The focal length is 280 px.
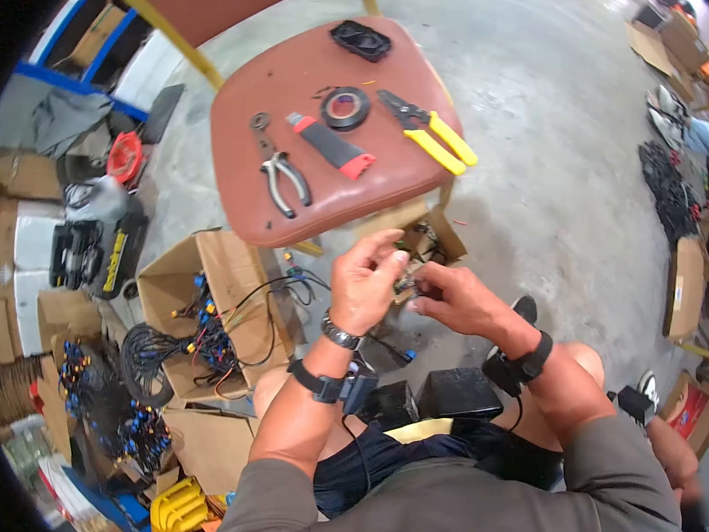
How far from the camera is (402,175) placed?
343mm

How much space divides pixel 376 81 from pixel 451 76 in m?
0.634

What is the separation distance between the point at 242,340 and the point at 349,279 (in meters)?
0.433

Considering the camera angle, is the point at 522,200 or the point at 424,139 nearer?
the point at 424,139

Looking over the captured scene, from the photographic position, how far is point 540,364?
267mm

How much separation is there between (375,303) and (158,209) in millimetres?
1178

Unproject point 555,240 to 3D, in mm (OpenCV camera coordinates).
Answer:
(619, -83, 685)

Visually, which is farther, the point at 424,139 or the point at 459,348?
the point at 459,348

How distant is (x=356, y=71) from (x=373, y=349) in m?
0.725

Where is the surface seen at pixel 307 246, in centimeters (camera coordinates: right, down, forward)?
(-13.8, -5.7, 79.6)

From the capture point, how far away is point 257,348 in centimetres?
63.0

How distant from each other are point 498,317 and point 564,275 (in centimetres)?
61.7

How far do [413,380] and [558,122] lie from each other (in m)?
1.016

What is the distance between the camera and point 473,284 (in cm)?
31.5

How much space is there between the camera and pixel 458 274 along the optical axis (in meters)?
0.320

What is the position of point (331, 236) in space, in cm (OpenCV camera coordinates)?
(-6.7, -8.3, 79.0)

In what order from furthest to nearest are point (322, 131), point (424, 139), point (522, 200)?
1. point (522, 200)
2. point (322, 131)
3. point (424, 139)

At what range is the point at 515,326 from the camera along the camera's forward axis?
0.960ft

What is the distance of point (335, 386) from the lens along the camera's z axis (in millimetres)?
315

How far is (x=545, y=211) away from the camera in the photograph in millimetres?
680

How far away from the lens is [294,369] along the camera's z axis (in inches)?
12.89

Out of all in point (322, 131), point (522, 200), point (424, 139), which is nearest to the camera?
point (424, 139)
